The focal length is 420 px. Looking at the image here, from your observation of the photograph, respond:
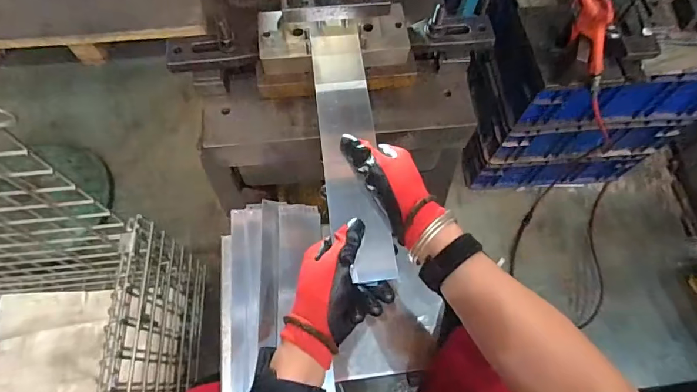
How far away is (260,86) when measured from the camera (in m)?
0.550

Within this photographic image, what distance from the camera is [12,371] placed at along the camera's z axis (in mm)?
916

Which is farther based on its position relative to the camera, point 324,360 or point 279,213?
point 279,213

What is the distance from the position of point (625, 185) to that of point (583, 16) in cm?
80.5

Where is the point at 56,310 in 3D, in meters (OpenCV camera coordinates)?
(-0.666, 0.262, 0.968)

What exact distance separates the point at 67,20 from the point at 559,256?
161.1 centimetres

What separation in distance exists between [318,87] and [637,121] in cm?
88.0

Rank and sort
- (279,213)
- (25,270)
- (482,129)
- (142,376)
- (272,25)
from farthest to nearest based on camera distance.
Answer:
(482,129)
(25,270)
(142,376)
(279,213)
(272,25)

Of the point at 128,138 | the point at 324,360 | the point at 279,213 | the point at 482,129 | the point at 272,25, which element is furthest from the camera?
the point at 128,138

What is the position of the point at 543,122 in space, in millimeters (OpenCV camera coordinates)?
(444, -167, 966)

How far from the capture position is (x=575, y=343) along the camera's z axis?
341mm

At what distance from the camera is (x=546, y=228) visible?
125.5 cm

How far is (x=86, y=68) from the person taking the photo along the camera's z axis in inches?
53.75

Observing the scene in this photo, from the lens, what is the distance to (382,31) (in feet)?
1.768

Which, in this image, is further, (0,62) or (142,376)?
(0,62)

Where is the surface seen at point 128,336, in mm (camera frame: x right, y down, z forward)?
(-352, 226, 681)

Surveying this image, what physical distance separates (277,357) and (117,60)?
4.316 feet

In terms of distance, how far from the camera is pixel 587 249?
47.50 inches

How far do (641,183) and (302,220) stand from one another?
116.4 cm

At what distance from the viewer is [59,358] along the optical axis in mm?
926

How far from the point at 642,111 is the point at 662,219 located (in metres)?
0.491

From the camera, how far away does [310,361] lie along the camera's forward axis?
373 millimetres

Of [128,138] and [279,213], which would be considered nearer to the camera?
[279,213]
